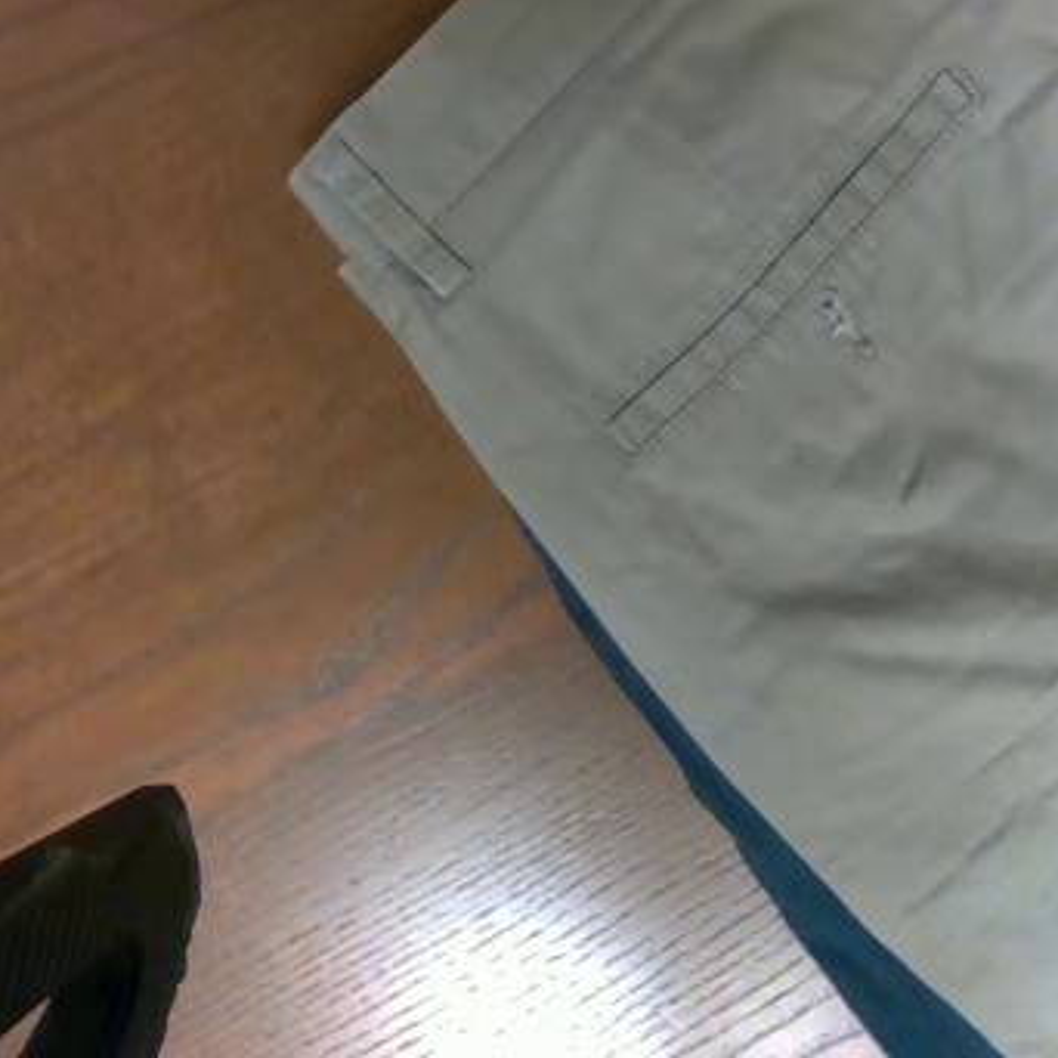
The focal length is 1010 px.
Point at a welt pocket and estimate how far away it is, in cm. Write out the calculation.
Pixel: (948, 97)
Edges: (618, 445), (969, 79)
Span in the image = sqrt((969 - 618)^2 + (445 - 79)^2) = 507 px
Real span ≈ 13.7 cm
Distance from the camera = focal length * real span / span in the image = 1010 * 13.7 / 507 = 27.3 cm
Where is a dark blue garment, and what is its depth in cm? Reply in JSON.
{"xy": [898, 1010], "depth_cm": 30.9}
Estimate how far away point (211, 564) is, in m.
0.286
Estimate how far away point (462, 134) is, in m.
0.261
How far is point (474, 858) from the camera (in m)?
0.300
